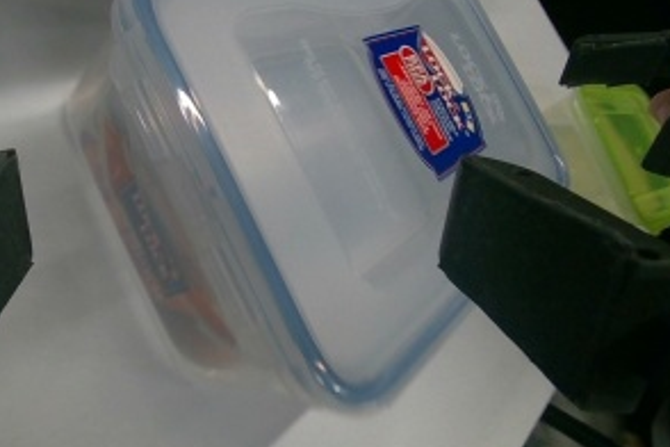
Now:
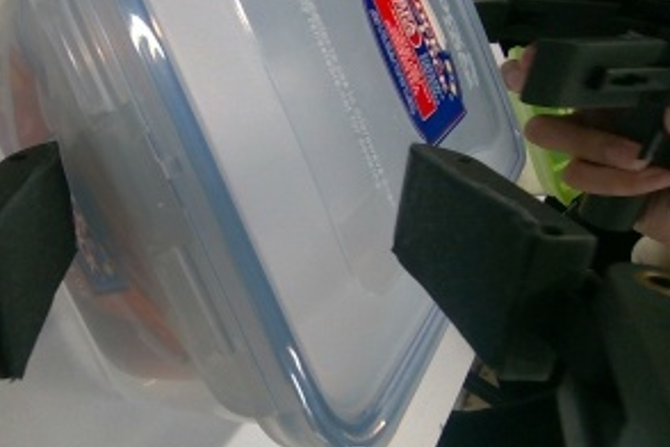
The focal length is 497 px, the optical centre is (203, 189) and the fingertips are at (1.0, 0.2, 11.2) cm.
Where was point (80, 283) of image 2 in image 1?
[156, 289]
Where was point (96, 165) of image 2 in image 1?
[162, 196]
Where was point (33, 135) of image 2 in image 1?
[120, 178]
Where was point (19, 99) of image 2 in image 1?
[111, 153]
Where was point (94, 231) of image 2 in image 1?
[164, 245]
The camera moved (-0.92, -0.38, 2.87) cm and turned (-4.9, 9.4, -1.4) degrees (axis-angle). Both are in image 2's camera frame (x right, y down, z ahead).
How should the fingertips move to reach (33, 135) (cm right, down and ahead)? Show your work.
In image 1: (120, 178)
Lens distortion: small
Corrected for the turn = (120, 178) rotated by (4.9, -9.4, 1.4) degrees = (33, 131)
Disparity in y = 131 - 135 = -4 px, too small to triangulate
Depth by eye ≈ 9.8 cm
Right of the camera = (x - centre x) × depth / focal length = (33 - 203) × 9.8 / 497 = -3.4 cm
Down from the camera = (y - centre y) × depth / focal length = (135 - 189) × 9.8 / 497 = -1.1 cm
Offset = (right, down, depth) - fingertips = (-3.4, -1.1, 9.8) - (1.0, 0.2, 11.2) = (-4.4, -1.3, -1.4) cm
If I closed now, would that point be between the fingertips? maybe
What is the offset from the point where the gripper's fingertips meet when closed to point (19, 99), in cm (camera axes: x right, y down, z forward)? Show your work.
In image 1: (111, 153)
Lens distortion: small
Corrected for the turn = (111, 153) rotated by (4.9, -9.4, 1.4) degrees = (23, 104)
Disparity in y = 104 - 99 = 5 px, too small to triangulate
Depth by eye ≈ 9.8 cm
Right of the camera = (x - centre x) × depth / focal length = (19 - 203) × 9.8 / 497 = -3.6 cm
Down from the camera = (y - centre y) × depth / focal length = (99 - 189) × 9.8 / 497 = -1.8 cm
Offset = (right, down, depth) - fingertips = (-3.6, -1.8, 9.8) - (1.0, 0.2, 11.2) = (-4.6, -2.0, -1.4) cm
If I closed now, would that point be between the fingertips? no
